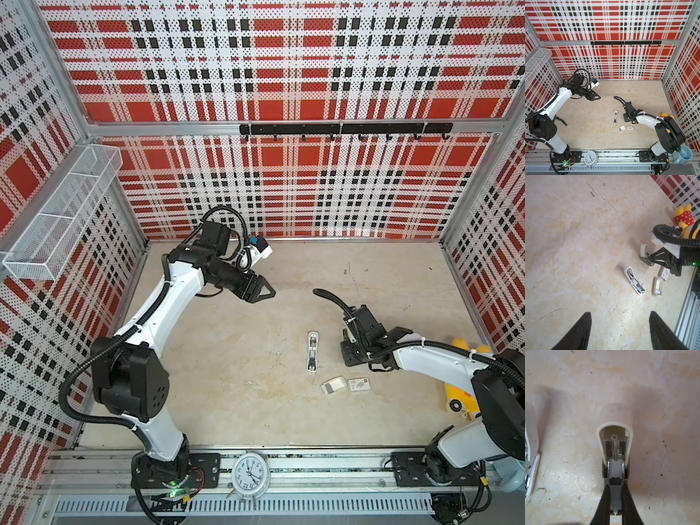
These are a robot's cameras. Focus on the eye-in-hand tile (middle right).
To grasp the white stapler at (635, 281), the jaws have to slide right.
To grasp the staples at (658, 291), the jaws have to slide right.
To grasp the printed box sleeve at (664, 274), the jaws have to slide right.
